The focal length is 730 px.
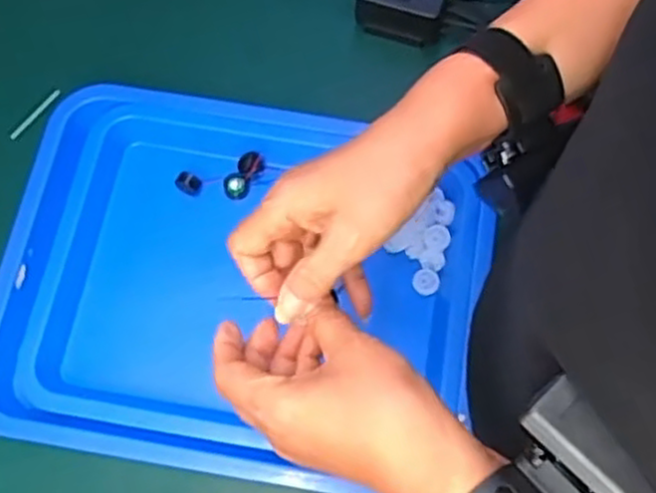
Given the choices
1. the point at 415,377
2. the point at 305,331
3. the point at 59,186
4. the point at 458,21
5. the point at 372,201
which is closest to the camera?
the point at 415,377

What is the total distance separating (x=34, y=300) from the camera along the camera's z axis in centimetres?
59.0

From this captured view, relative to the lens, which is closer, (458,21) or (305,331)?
(305,331)

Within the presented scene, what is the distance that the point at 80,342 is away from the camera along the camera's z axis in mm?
586

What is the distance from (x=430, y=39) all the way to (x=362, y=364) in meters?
0.445

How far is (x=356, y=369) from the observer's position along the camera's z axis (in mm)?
337

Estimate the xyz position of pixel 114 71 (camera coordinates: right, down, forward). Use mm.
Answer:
(-204, -167, 706)

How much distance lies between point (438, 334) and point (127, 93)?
0.335 metres

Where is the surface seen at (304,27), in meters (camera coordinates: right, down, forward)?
(-0.023, -0.213, 0.716)

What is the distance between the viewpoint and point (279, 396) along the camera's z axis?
33.6cm

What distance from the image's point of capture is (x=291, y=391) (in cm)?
33.6

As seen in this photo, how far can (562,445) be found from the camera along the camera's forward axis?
11.82 inches

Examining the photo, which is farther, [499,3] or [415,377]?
[499,3]

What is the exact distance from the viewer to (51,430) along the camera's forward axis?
1.795ft

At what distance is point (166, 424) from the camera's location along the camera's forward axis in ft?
1.805

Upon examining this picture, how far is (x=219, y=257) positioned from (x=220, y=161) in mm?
85

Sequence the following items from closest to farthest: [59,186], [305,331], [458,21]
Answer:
[305,331] < [59,186] < [458,21]

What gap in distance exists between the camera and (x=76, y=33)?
70.4cm

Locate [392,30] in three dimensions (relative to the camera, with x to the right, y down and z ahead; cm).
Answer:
(6.1, -20.4, 69.3)

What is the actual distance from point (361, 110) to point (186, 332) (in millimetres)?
282

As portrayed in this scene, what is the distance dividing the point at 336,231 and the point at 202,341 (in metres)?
0.265

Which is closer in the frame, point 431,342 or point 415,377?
point 415,377

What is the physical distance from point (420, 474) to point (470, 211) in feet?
1.057
